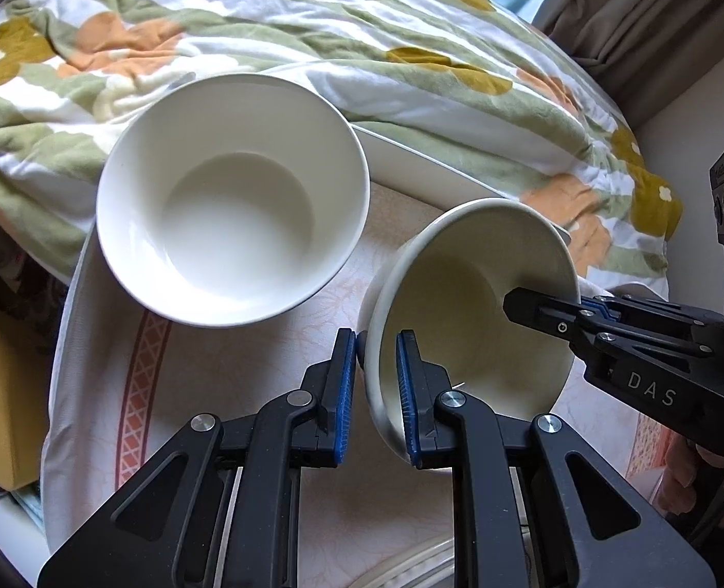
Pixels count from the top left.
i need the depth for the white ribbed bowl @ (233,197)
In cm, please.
around 16.1 centimeters
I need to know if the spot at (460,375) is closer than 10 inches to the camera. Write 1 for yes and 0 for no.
1
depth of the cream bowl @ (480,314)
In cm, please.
around 16.4 centimeters
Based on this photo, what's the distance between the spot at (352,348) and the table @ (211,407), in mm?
around 95 millimeters
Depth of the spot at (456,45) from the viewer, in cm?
around 50.3 centimeters
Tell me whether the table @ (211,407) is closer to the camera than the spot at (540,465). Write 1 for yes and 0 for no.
0
